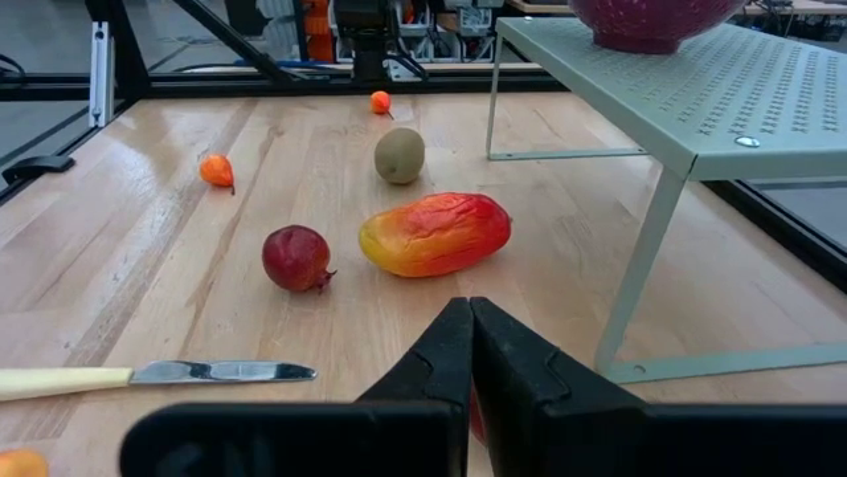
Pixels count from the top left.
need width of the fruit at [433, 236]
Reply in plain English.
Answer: Something like 0.061 m.
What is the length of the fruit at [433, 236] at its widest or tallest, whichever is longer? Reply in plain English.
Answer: About 0.115 m.
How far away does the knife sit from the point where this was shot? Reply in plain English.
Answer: Estimated at 0.247 m.
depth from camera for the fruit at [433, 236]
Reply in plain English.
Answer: About 0.318 m from the camera.
